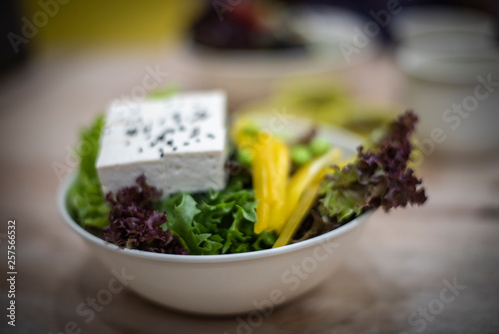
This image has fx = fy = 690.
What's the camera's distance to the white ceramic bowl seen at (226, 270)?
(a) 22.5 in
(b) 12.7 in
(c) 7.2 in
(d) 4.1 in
b
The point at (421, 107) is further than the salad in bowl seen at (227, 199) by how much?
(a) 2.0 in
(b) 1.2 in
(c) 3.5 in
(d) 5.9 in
d
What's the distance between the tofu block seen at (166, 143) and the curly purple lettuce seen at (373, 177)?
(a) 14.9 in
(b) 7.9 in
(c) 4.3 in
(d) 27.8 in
c
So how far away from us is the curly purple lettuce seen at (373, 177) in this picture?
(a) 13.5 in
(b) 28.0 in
a
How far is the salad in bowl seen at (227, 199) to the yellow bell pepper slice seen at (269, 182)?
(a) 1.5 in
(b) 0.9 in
b
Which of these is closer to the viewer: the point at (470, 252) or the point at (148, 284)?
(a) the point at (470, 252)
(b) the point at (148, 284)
b
